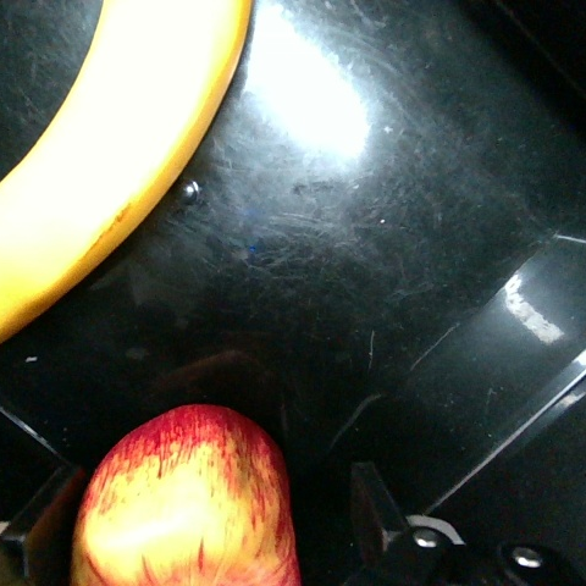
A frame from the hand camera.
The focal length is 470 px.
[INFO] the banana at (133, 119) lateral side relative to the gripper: left
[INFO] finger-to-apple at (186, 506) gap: 47 millimetres
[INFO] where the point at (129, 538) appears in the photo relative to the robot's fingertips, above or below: below
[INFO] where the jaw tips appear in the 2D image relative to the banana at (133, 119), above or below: below
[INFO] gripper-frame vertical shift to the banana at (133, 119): up by 112 millimetres
